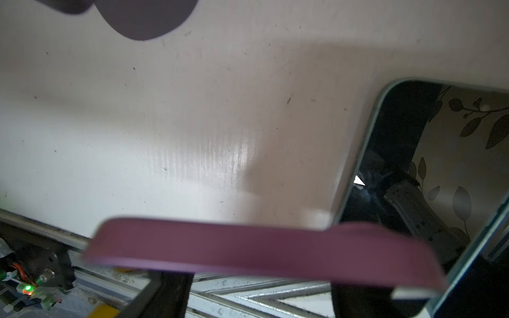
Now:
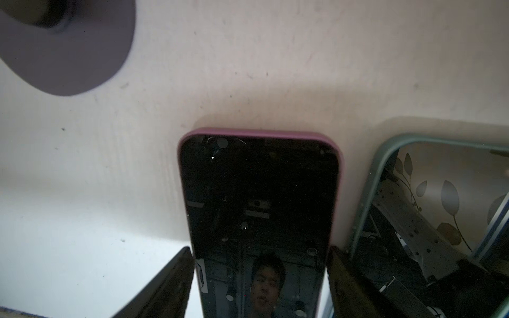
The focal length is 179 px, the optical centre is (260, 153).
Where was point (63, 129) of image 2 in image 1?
[133, 68]
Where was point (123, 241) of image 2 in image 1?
[166, 169]
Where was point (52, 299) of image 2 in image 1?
[100, 220]
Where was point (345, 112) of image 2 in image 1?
[359, 61]
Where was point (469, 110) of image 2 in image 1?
[460, 63]
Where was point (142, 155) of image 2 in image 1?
[192, 93]
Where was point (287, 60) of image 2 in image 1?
[317, 16]
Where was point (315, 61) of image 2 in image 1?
[338, 18]
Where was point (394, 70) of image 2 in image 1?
[401, 27]
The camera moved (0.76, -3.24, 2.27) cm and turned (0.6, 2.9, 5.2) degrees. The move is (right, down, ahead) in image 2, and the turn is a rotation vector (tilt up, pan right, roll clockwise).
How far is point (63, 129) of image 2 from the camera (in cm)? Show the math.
Match in image 1: (133, 68)
Lens distortion: small
Without the rotation = (133, 68) rotated by (-0.6, -2.9, -5.2) degrees = (112, 80)
Shift in x = 112 - 63 = 49 px
Pixels from centre = 112 - 260 = -148 px
Depth = (focal length * move right - pixels from centre * move ahead) / shift = (179 * 0.76 - (-148) * 2.27) / 49 = (136.04 - (-335.96)) / 49 = 472 / 49 = 9.6 cm
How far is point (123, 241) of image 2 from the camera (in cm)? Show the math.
Match in image 1: (166, 169)
Lens distortion: small, but non-square pixels can throw off triangulation
Depth by eye: about 11.5 cm
